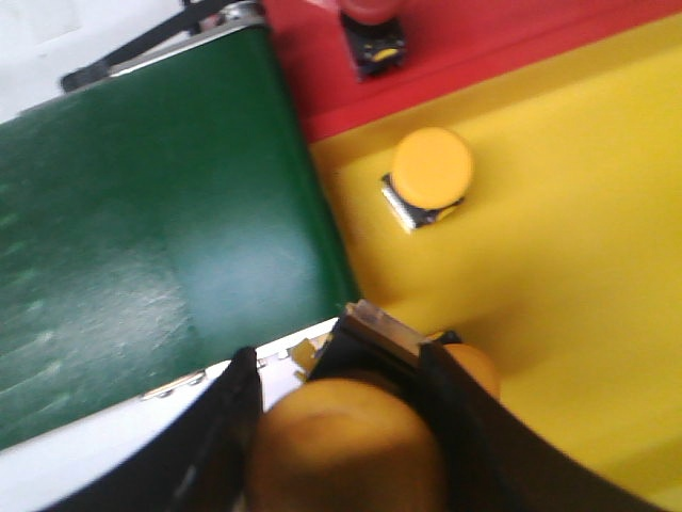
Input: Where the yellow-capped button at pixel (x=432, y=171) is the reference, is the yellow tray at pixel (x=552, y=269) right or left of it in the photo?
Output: Right.
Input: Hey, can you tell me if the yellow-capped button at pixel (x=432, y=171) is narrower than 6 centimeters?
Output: Yes.
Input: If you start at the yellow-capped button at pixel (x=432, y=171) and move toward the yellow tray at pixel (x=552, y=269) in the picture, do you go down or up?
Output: Down.
